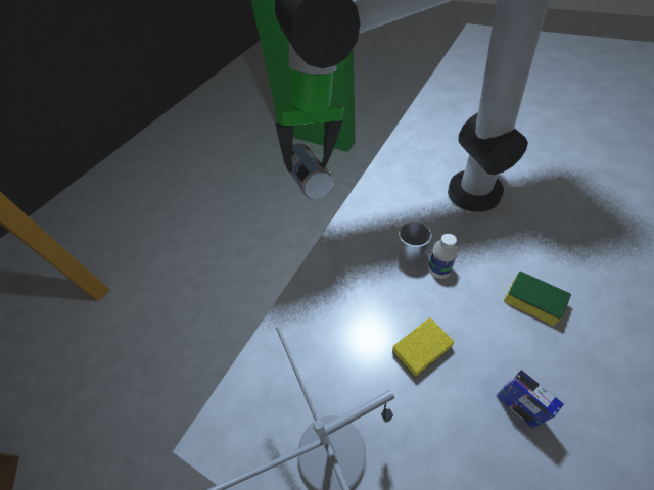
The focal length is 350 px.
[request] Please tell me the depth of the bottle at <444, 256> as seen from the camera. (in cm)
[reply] about 73.7 cm
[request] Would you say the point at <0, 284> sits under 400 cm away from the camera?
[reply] yep
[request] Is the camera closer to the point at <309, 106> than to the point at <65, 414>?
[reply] yep
